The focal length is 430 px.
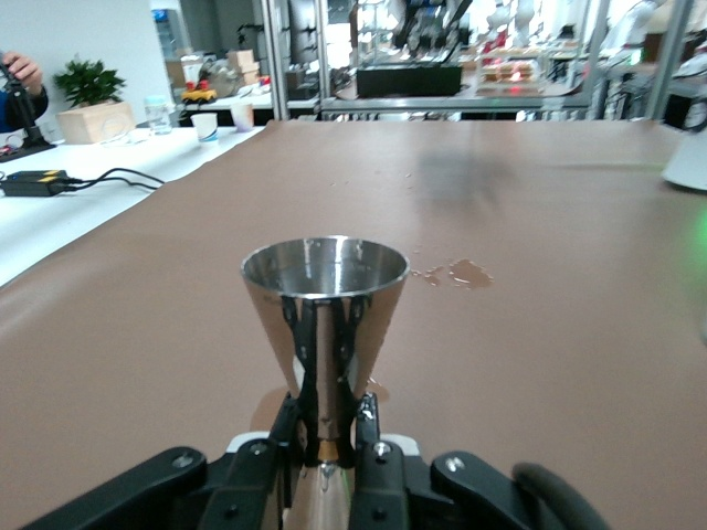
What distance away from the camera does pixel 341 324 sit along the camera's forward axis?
9.9 centimetres

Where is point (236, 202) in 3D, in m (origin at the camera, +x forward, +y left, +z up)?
(0.759, 0.213, 0.119)

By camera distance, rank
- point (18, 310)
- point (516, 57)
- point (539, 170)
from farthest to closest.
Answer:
point (516, 57)
point (539, 170)
point (18, 310)

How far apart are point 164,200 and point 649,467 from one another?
78.9 cm

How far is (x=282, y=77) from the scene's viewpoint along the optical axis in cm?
139.2

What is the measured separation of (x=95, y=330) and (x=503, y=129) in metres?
1.159

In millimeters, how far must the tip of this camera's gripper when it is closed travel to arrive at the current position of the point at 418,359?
222

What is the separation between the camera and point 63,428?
0.319 metres

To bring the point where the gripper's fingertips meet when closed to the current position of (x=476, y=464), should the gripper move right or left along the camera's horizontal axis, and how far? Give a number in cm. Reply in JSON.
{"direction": "right", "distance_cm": 4.2}

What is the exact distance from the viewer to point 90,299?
48.3cm

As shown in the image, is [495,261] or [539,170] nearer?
[495,261]

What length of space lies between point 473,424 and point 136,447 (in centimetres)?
24.3

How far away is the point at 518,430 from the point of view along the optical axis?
0.305 metres

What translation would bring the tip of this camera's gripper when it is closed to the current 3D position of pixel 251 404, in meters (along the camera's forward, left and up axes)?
(0.171, 0.073, -0.044)

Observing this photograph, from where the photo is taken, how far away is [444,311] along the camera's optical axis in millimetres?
439

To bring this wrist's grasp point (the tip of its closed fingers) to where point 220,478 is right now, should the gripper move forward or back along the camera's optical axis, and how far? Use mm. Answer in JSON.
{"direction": "back", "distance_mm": 53}

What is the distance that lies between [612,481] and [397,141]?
99.4 centimetres

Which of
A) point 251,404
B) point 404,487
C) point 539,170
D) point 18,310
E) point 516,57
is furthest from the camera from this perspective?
point 516,57

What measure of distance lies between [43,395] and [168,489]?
0.333 metres

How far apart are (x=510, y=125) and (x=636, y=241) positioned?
0.840 metres

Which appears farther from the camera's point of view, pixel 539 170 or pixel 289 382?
pixel 539 170

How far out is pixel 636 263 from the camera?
0.515m

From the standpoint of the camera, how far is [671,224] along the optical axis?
0.611 metres

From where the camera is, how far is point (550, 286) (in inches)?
18.65

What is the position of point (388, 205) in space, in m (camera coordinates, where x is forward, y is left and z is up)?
(0.716, -0.052, 0.107)

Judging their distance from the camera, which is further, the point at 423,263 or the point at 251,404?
the point at 423,263

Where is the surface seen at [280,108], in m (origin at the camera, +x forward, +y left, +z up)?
(1.436, 0.258, 0.542)
